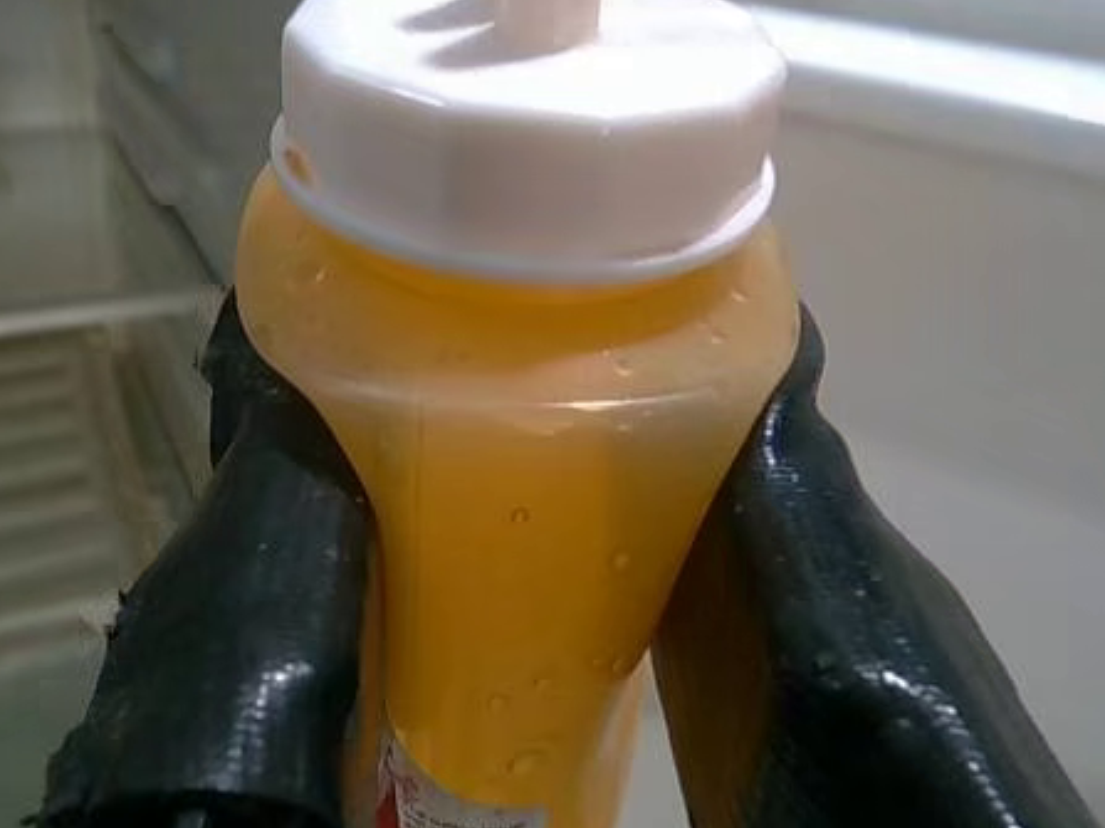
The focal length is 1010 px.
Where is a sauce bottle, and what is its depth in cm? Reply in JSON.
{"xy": [515, 273], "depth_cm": 6.0}
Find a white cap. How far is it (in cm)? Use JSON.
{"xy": [542, 114], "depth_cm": 5.7}
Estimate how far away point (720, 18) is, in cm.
7.0
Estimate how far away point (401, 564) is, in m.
0.07
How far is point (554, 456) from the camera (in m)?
0.06
